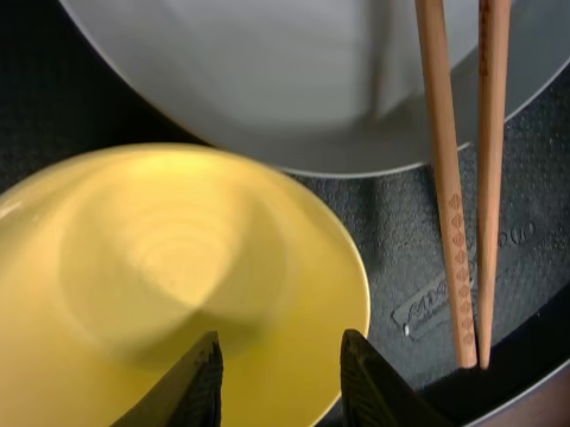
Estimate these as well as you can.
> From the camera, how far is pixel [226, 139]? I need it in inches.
5 inches
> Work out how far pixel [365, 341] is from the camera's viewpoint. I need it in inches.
3 inches
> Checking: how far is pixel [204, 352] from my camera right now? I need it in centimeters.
8 centimeters
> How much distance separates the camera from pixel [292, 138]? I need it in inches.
5 inches
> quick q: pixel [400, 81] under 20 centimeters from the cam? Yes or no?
yes
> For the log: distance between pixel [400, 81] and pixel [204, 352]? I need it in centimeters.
12 centimeters
